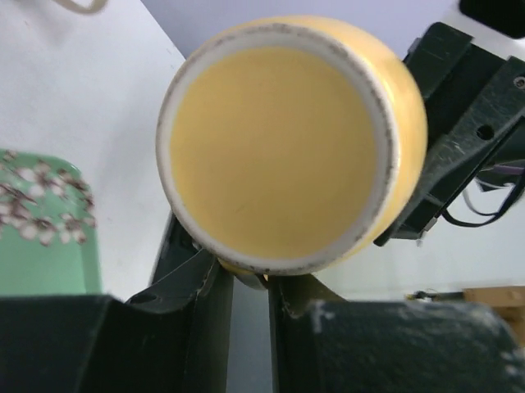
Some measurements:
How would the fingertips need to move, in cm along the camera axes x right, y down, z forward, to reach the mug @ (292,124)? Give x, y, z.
1.2, -3.4, -7.8
